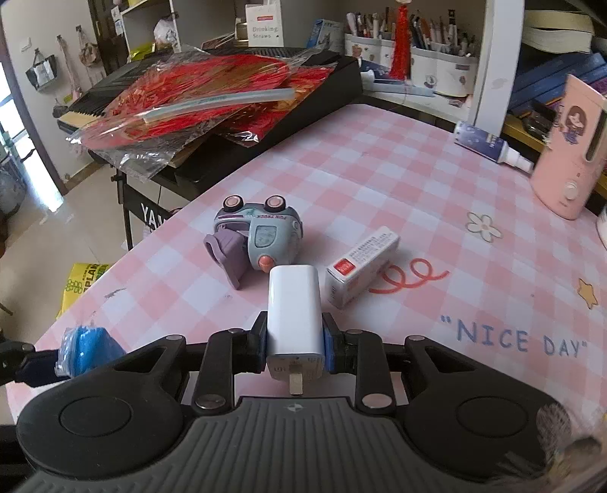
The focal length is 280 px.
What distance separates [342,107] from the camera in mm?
394

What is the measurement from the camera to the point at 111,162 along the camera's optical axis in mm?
237

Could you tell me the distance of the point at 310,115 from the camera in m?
0.340

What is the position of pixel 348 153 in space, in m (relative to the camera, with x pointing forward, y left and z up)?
(0.301, -0.063, 0.110)

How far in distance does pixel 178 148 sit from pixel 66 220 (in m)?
2.024

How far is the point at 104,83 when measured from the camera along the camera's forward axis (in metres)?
0.664

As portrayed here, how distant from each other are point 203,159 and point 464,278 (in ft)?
0.917

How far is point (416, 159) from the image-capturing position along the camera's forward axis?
291mm

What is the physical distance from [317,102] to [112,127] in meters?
0.275

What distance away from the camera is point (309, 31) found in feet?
1.606

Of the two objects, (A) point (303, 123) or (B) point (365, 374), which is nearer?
(B) point (365, 374)

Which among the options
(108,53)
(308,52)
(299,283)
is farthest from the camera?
(108,53)

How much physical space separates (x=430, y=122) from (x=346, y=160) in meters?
0.213

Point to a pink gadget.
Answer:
(569, 160)

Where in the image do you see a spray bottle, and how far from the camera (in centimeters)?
(489, 146), 28.1 centimeters

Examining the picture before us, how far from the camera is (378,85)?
43.7 cm

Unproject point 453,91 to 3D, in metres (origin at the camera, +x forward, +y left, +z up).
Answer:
(0.419, -0.311, 0.311)

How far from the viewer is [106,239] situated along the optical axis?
137.3cm

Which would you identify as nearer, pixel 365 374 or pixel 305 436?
pixel 305 436

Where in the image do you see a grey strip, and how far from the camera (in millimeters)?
(212, 103), 268 millimeters
